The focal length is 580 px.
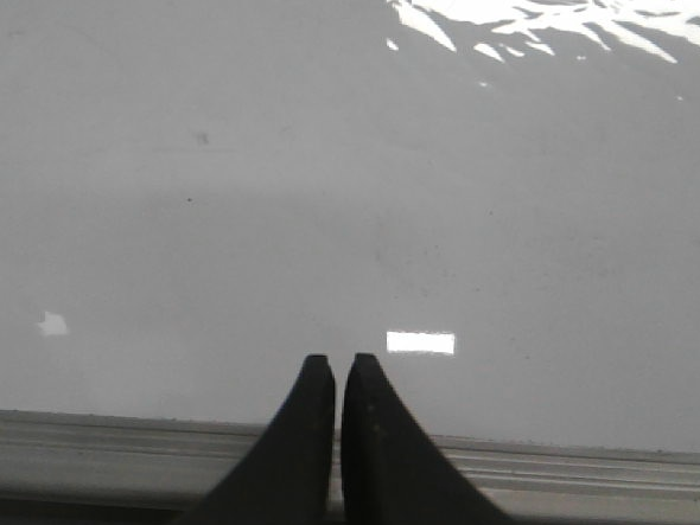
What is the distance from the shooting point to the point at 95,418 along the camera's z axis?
0.152 m

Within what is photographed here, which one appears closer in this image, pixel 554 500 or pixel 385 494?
pixel 385 494

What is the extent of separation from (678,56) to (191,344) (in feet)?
0.520

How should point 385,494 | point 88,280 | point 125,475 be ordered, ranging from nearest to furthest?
point 385,494 → point 125,475 → point 88,280

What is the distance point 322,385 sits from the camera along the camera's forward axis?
99 millimetres

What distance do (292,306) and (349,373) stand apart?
61 mm

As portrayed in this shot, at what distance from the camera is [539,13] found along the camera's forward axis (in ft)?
0.554

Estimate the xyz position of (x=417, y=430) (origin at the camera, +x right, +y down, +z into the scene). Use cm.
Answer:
(1.0, 2.4, 8.7)

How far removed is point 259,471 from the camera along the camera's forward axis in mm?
75

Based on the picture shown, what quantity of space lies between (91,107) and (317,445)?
13.0 centimetres

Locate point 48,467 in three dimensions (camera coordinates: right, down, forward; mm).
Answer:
(-70, 47, 138)

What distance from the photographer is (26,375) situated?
0.157 metres

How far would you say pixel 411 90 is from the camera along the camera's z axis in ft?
0.549

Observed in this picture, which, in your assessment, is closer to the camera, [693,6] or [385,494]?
[385,494]

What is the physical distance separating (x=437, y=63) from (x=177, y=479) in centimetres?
13.0

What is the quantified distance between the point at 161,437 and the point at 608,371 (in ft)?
0.386

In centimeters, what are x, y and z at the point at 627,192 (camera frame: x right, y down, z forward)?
(7.7, -2.0, 16.4)

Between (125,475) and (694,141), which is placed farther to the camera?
(694,141)

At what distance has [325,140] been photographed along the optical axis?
166 millimetres

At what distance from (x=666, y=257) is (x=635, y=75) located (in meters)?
0.052

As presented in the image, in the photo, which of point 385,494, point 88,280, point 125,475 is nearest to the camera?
point 385,494

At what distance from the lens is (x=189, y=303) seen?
0.161 metres

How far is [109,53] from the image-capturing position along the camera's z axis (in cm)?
16.8
